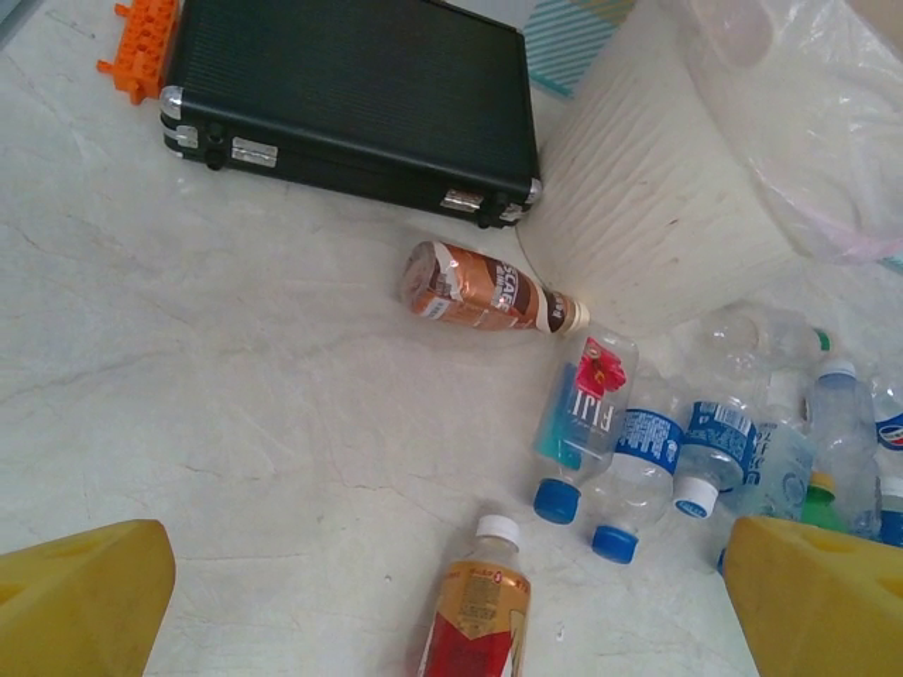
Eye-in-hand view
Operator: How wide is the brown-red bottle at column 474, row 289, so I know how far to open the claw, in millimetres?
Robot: 54 mm
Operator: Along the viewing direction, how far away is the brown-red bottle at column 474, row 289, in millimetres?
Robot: 415 mm
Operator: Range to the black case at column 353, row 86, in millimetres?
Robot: 435 mm
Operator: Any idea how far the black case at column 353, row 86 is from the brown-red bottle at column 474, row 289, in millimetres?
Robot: 189 mm
